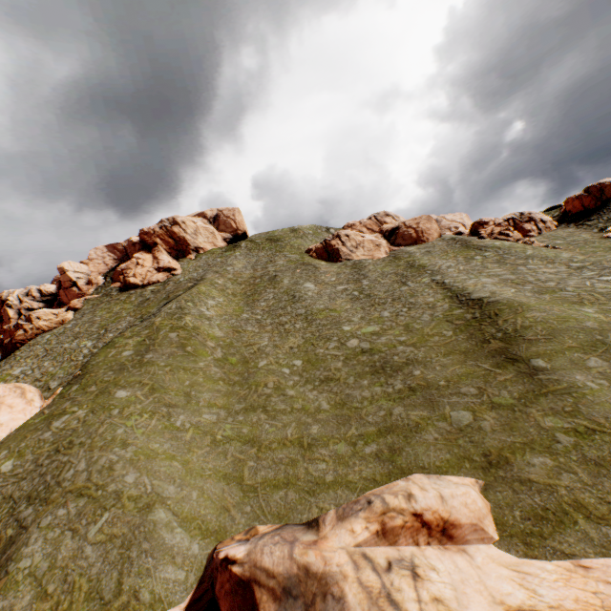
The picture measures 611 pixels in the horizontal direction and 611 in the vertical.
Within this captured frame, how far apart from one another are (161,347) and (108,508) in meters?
18.1

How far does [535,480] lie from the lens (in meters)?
13.1

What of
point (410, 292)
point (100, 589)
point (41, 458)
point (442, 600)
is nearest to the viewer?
point (442, 600)

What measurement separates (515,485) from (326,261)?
4878 centimetres

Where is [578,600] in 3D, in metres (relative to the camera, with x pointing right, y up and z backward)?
(7.61, -8.25, -8.53)

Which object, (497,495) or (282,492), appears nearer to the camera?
(497,495)

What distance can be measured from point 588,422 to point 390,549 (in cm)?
1143

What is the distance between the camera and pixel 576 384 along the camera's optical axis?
1709cm

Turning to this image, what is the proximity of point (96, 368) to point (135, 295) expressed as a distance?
35.2 metres

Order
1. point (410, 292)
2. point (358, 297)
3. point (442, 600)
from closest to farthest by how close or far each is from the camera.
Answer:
point (442, 600)
point (410, 292)
point (358, 297)

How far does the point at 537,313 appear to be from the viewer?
23.5 meters

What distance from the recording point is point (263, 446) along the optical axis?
64.7ft

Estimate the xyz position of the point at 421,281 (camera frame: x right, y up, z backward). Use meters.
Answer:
(14.43, 3.03, -38.00)

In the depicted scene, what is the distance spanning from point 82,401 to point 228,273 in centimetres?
3693

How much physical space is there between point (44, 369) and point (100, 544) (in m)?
39.5

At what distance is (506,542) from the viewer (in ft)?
37.8

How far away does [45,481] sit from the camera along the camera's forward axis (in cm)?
1689

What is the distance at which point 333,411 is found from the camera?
21766 mm

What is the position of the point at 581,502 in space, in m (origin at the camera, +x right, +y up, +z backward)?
(10.65, -7.60, -11.77)

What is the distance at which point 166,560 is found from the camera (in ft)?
42.3

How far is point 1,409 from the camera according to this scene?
24.9 metres

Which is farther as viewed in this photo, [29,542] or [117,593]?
[29,542]

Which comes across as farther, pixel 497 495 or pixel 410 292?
pixel 410 292
